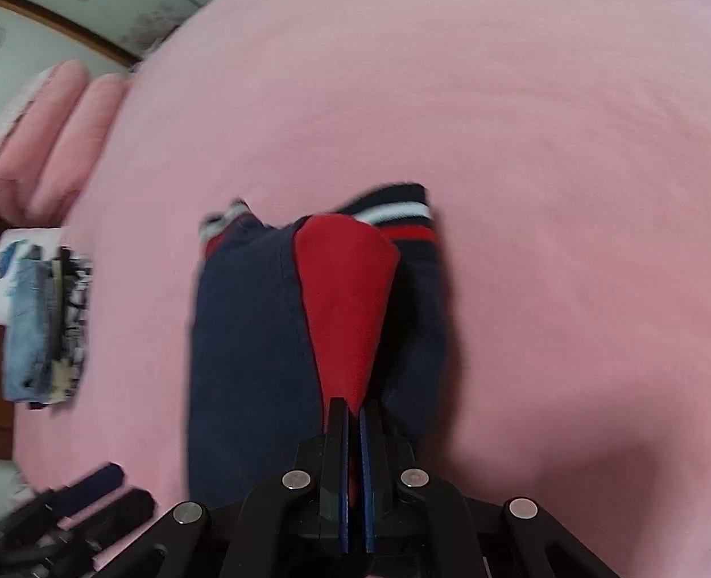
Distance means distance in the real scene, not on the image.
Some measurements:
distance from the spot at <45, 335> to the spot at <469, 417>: 0.711 m.
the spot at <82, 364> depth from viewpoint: 0.505 m.
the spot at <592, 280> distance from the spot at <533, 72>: 0.157 m.
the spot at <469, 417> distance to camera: 0.158 m.
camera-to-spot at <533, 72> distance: 0.190 m.
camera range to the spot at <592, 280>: 0.145 m.
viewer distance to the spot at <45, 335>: 0.463 m.
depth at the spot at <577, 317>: 0.144 m.
